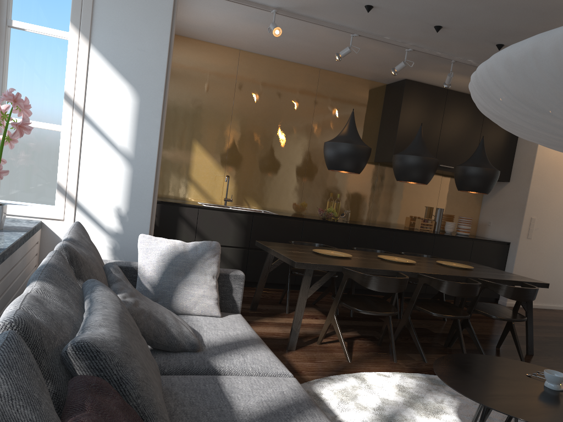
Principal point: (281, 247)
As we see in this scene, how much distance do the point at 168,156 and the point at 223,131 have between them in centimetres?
75

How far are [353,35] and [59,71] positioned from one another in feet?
57.5

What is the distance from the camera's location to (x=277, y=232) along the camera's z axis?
570 cm

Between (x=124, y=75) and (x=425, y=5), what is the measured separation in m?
2.46

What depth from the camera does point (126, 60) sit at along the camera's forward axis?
2.93 meters

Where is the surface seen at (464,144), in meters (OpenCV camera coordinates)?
(2.48, -1.41, 6.61)

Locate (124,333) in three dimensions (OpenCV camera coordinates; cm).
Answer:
(-41, 22, 126)

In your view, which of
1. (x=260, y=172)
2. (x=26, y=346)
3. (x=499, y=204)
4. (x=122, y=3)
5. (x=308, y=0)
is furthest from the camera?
(x=499, y=204)

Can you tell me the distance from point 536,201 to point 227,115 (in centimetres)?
435

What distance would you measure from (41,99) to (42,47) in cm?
196

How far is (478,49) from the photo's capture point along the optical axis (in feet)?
15.5

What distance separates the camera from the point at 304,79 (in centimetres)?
623

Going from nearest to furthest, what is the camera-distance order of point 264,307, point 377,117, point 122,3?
point 122,3 < point 264,307 < point 377,117

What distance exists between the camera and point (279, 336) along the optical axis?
400cm

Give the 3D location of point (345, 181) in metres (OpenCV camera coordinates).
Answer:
(0.88, -0.90, 6.65)

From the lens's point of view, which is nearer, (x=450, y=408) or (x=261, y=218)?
(x=450, y=408)

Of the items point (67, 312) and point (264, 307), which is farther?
point (264, 307)

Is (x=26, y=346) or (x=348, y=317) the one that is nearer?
(x=26, y=346)

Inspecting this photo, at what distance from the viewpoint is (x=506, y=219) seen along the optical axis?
274 inches

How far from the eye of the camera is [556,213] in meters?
6.85

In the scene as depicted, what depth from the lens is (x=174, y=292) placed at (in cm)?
264

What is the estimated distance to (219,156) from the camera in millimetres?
6039

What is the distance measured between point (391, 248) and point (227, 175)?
229 centimetres
